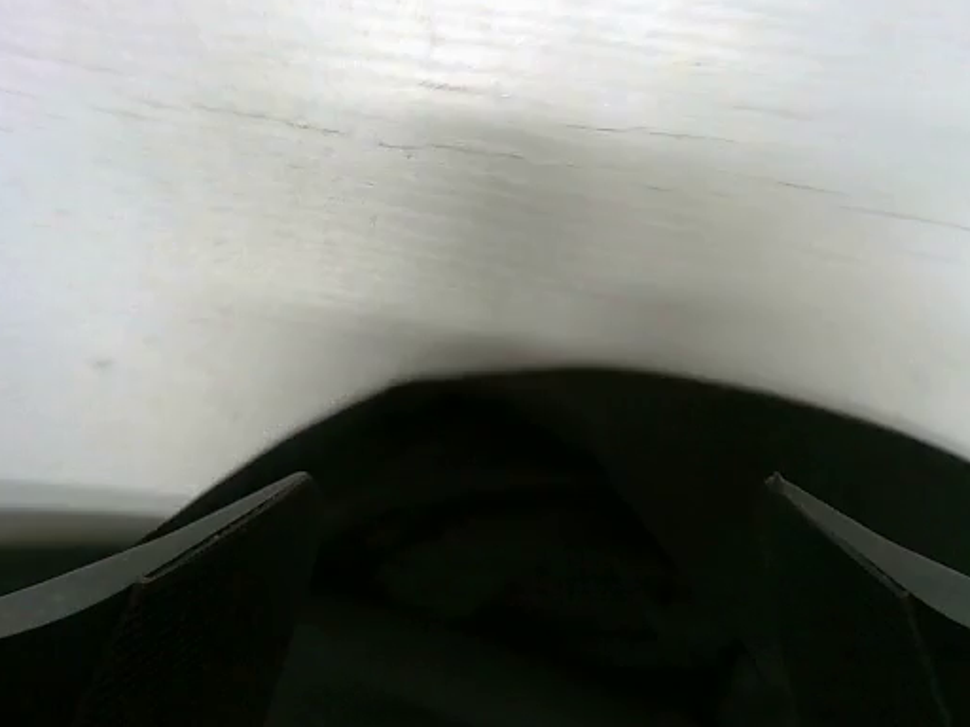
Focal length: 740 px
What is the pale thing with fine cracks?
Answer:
It's a whitish, grained surface that looks like painted wood.
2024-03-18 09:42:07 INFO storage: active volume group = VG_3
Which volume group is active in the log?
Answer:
VG_3
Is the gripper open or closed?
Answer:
It's open.
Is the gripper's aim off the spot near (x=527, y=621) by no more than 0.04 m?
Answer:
No.
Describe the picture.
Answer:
Two gripper fingers are spread apart in front of a dark, rounded shape, with a pale, finely cracked surface above it.
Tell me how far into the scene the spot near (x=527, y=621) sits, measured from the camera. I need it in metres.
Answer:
Around 0.244 m.
